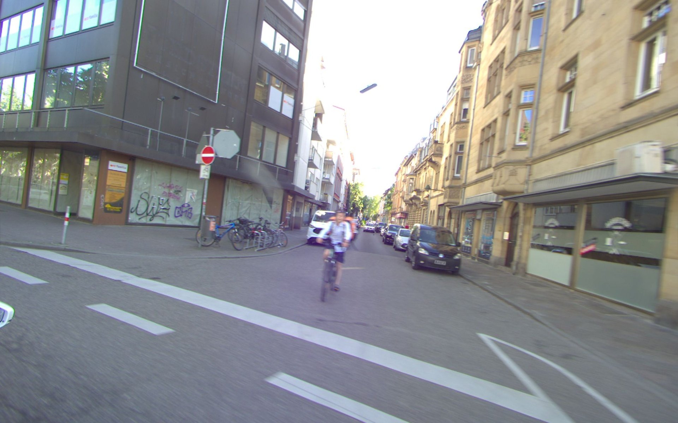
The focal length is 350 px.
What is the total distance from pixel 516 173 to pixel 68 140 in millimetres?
16760

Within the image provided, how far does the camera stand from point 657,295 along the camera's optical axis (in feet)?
24.8

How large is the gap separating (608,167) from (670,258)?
305cm

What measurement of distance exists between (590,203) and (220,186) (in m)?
15.7

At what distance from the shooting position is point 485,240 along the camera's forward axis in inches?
739

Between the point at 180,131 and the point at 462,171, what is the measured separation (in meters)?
18.2

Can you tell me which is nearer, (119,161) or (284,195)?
(119,161)

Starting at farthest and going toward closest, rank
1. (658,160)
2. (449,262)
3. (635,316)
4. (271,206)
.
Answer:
(271,206)
(449,262)
(635,316)
(658,160)

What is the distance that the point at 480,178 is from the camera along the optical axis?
20.7m

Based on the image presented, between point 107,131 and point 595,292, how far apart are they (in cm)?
1681

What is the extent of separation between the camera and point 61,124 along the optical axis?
14.8 meters

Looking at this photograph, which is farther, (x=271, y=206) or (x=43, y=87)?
(x=271, y=206)

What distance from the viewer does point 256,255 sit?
11.9 m

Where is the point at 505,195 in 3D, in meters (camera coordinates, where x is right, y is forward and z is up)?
(7.38, 15.59, 1.12)

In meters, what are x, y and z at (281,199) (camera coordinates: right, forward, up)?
(-3.85, 22.64, 1.34)

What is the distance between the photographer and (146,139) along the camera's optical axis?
1425 cm

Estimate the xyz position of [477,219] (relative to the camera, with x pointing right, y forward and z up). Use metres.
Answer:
(8.04, 20.42, 0.11)

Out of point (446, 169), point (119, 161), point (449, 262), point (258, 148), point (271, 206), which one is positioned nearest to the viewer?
point (449, 262)

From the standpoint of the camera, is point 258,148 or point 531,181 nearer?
point 531,181

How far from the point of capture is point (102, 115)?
13147 millimetres

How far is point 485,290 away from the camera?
421 inches

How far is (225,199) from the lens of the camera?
18576 millimetres

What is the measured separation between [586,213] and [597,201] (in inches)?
23.2
